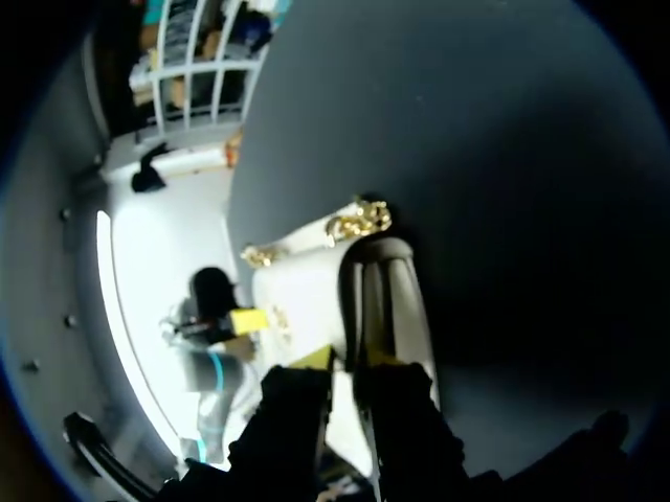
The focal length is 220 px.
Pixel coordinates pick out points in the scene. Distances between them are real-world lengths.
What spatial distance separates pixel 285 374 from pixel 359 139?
12.5 cm

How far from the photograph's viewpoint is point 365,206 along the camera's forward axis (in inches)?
4.49

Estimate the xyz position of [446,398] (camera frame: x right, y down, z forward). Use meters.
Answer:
(0.060, 0.082, 0.104)

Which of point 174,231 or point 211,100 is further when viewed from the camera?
point 211,100

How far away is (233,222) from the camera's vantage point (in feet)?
2.006

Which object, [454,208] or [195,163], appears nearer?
[454,208]

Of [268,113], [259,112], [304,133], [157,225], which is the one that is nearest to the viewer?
[304,133]

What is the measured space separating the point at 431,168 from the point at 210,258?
9.264ft

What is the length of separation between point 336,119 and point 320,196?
0.196 ft

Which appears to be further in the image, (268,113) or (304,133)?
(268,113)

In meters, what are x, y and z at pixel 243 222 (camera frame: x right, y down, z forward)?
(-0.233, -0.087, 0.465)

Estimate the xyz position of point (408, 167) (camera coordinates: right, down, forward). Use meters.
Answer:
(0.029, -0.043, 0.095)

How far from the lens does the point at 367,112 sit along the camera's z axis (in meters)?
0.104

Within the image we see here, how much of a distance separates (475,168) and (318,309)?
10.2 centimetres

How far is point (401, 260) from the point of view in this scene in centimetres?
10.5

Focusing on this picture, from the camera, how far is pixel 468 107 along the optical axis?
0.201ft

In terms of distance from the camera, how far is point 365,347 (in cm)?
10.0

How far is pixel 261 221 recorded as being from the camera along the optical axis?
326mm

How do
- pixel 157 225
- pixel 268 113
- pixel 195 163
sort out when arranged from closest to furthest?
1. pixel 268 113
2. pixel 157 225
3. pixel 195 163

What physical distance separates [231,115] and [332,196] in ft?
13.480

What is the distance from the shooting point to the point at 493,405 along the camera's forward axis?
0.077 m

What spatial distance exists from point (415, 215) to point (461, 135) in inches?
1.73

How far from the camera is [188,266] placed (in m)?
2.173
